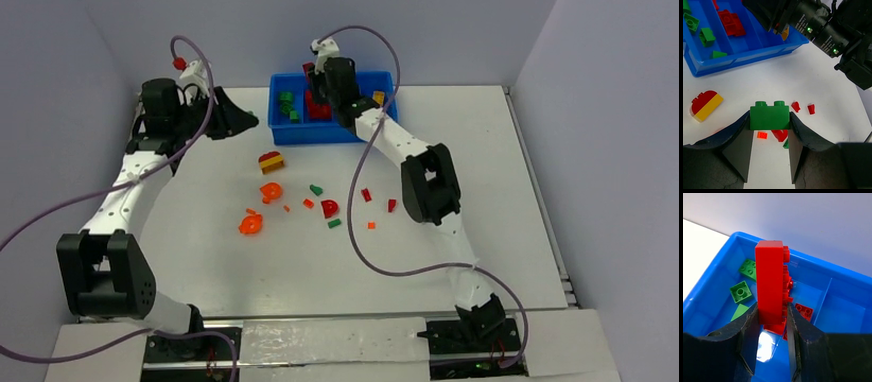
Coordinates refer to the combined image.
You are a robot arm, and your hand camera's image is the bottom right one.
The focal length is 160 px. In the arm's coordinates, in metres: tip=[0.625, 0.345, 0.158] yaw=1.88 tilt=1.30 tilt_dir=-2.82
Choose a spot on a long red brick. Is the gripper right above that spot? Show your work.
Long red brick: pixel (770, 287)
Going straight down, the gripper lands at: (773, 306)
Gap right in the picture ≈ 0.001 m
Gap up in the picture ≈ 0.002 m
Picture right, in the arm's axes = (cos(yaw), sin(yaw)) = (cos(1.88), sin(1.88)) = (-0.304, 0.953)
Picture up, in the arm's axes = (-sin(yaw), cos(yaw)) = (-0.953, -0.304)
Move = gap right * picture right + gap up * picture up = 0.001 * (-0.304, 0.953) + 0.002 * (-0.953, -0.304) = (-0.002, 0.000) m
Target = tip + move = (0.625, 0.345) + (-0.002, 0.000) = (0.623, 0.345) m
Length of the move = sqrt((-0.002)^2 + 0.000^2) = 0.002 m
Lined up (within 0.02 m)? 0.002 < 0.02, so yes
